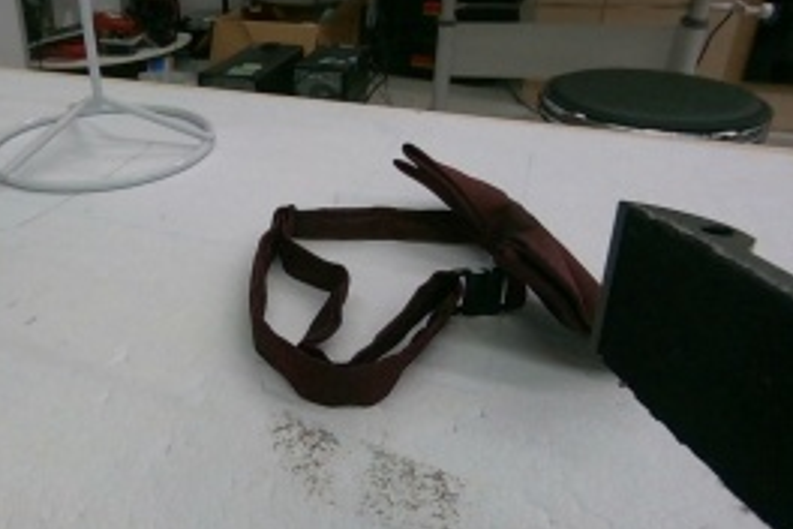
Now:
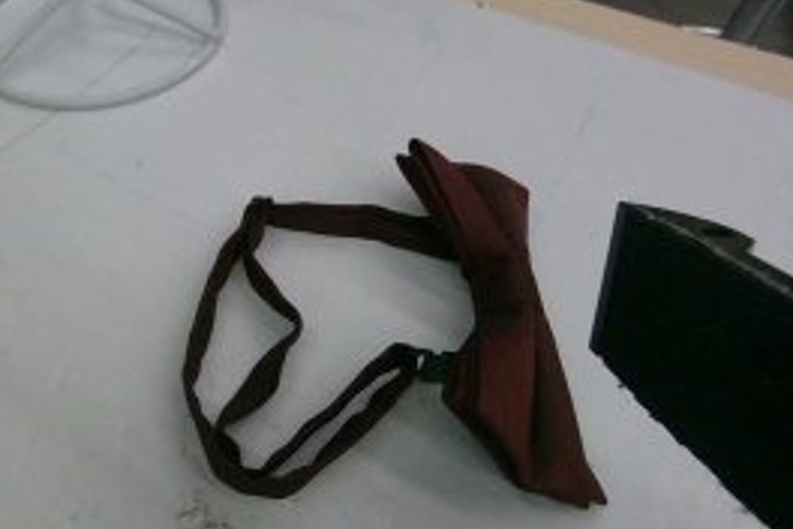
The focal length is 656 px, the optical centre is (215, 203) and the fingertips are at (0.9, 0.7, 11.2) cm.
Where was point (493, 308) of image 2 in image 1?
[510, 231]
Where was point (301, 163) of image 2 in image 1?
[309, 201]
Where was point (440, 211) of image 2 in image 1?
[443, 185]
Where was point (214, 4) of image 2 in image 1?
[200, 125]
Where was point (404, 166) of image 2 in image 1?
[402, 168]
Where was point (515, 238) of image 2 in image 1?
[509, 201]
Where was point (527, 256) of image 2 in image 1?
[521, 206]
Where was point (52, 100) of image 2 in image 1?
[73, 185]
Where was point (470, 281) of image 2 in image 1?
[483, 241]
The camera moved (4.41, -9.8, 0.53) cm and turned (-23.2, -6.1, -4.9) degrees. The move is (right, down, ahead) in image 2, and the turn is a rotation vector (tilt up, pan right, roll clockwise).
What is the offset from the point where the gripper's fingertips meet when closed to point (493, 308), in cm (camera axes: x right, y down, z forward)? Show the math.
Match in image 1: (510, 231)
Lens distortion: small
Corrected for the turn = (510, 231) rotated by (23.2, 6.1, 4.9) degrees = (629, -19)
Parallax in y = -19 - 308 = -327 px
Pixels from centre = -19 - 203 = -222 px
Depth = (focal length × move down - pixels from centre × move ahead) / parallax = (656 × (-9.8) - (-222) × 0.53) / (-327) = (-6428.8 - (-117.66)) / (-327) = -6311.14 / (-327) = 19.3 cm
Right of the camera = (x - centre x) × depth / focal length = (493 - 215) × 19.3 / 656 = 8.2 cm
Down from the camera = (y - centre y) × depth / focal length = (308 - 203) × 19.3 / 656 = 3.1 cm
From the fingertips = (right, down, depth) - fingertips = (8.2, 3.1, 19.3) - (0.9, 0.7, 11.2) = (7.3, 2.4, 8.1) cm
If I closed now, would that point be between the fingertips? no
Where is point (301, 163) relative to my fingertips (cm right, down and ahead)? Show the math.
Match in image 1: (309, 201)
Lens distortion: small
Corrected for the turn = (309, 201) rotated by (23.2, 6.1, 4.9) degrees = (406, -71)
Parallax in y = -71 - 163 = -234 px
Pixels from centre = -71 - 203 = -274 px
Depth = (focal length × move down - pixels from centre × move ahead) / parallax = (656 × (-9.8) - (-274) × 0.53) / (-234) = (-6428.8 - (-145.22)) / (-234) = -6283.58 / (-234) = 26.9 cm
Right of the camera = (x - centre x) × depth / focal length = (301 - 215) × 26.9 / 656 = 3.5 cm
Down from the camera = (y - centre y) × depth / focal length = (163 - 203) × 26.9 / 656 = -1.6 cm
From the fingertips = (right, down, depth) - fingertips = (3.5, -1.6, 26.9) - (0.9, 0.7, 11.2) = (2.6, -2.3, 15.7) cm
If I closed now, would that point be between the fingertips? no
